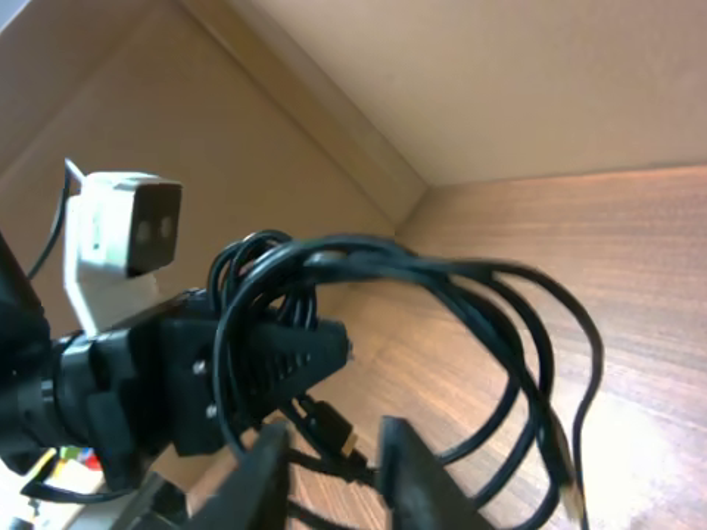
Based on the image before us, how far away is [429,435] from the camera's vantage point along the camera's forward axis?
0.55 m

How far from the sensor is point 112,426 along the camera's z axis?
185 millimetres

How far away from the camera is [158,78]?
0.83 m

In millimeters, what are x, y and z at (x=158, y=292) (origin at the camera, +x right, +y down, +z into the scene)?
(-100, 14, 243)

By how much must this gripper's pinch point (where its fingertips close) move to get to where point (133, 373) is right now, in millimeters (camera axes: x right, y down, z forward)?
(-85, 8, 92)

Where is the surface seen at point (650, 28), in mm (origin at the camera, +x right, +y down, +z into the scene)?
(271, -216, 438)

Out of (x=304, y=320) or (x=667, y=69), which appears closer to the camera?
(x=304, y=320)

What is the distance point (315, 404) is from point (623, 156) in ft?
1.78

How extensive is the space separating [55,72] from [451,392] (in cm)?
80.8

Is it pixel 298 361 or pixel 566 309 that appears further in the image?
pixel 566 309

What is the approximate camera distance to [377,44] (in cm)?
72.2

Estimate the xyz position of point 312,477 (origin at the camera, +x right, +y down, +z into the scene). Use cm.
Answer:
(-5.6, 29.3, 65.4)

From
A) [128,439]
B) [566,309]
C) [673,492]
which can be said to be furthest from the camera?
[566,309]

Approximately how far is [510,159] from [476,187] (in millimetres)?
121

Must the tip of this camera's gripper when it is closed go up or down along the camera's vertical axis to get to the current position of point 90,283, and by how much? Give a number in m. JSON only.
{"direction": "up", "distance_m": 0.027}

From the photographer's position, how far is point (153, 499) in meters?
2.09

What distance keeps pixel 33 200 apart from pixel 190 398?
0.77 m

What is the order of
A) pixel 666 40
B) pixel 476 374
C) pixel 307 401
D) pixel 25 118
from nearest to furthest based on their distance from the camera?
pixel 307 401
pixel 666 40
pixel 476 374
pixel 25 118

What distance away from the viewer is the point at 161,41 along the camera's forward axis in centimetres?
82.8

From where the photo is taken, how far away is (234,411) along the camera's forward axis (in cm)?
20.8

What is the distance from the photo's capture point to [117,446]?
0.19 meters

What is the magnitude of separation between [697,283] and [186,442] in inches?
17.58

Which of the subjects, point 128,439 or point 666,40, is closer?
point 128,439

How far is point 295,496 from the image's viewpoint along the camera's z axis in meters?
0.65

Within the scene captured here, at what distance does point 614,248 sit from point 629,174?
0.404 ft

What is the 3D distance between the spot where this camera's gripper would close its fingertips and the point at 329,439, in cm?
13.8

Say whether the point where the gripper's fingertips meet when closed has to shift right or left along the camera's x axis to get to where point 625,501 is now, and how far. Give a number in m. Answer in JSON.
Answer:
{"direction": "right", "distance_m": 0.204}
